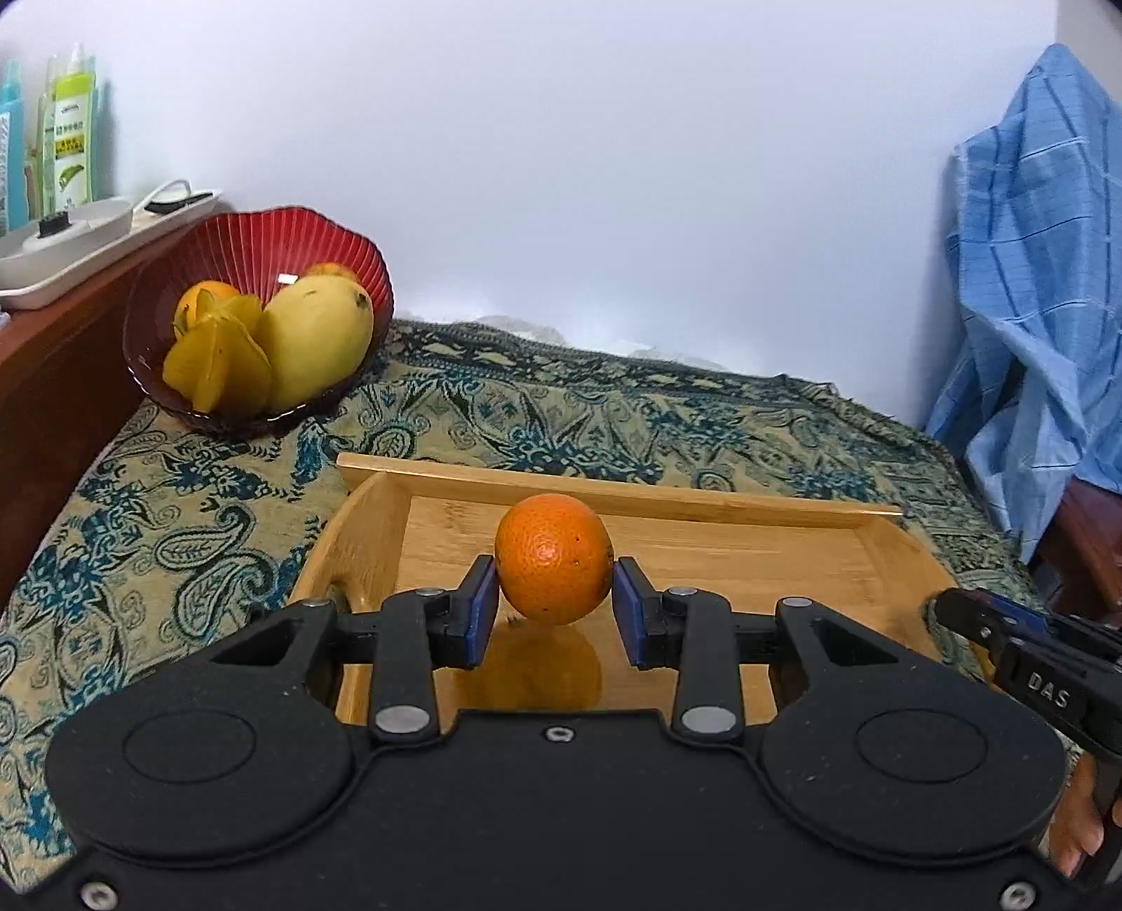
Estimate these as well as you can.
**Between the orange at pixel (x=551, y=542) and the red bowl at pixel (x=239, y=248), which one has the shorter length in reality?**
the orange

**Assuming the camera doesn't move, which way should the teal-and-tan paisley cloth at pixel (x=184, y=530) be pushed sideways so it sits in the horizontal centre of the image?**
right

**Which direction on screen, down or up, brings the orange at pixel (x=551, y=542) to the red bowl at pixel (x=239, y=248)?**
up

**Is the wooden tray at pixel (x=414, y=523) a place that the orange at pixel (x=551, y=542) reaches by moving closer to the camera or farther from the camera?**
farther

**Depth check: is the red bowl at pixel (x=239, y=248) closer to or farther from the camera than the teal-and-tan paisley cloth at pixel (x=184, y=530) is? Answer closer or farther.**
farther

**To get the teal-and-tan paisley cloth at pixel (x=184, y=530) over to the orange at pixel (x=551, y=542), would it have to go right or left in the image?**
right

